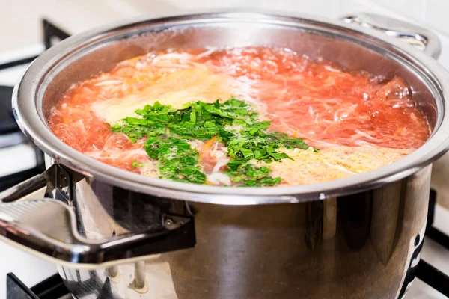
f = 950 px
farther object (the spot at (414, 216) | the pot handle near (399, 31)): The pot handle near (399, 31)
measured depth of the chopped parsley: 609 millimeters
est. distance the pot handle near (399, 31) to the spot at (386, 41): 20 millimeters
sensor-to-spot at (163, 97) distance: 662 millimeters
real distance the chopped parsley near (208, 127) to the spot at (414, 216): 150 millimeters
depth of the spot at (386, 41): 642 millimeters
